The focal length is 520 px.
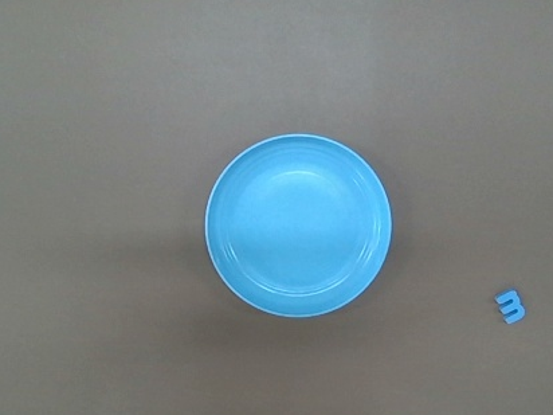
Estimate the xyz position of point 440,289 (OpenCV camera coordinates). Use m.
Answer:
(0.188, 0.094, 0.585)

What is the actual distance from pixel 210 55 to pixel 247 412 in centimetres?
40.6

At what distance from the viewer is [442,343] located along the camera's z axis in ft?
1.95

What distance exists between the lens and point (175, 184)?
57.1 cm

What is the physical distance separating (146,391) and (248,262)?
0.657ft

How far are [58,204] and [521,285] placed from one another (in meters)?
0.53

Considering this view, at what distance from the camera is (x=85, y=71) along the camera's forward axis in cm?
55.5

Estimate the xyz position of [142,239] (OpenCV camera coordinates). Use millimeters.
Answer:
(-148, 36, 578)

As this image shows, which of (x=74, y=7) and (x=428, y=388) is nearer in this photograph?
(x=74, y=7)

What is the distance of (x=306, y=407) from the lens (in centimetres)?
60.3

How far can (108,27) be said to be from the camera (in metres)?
0.55

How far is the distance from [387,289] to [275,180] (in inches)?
6.96

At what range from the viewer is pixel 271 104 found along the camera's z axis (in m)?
0.56

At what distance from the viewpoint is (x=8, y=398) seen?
0.60m

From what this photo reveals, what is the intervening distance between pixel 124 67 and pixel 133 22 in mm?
47

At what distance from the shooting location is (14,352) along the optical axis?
595 mm

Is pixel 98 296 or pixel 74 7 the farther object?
pixel 98 296

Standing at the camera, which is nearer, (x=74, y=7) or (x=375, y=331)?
(x=74, y=7)

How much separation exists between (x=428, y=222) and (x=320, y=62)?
0.686ft

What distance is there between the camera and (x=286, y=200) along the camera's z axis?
56.7 centimetres

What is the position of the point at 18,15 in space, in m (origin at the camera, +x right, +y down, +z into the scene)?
(-0.265, -0.196, 0.547)
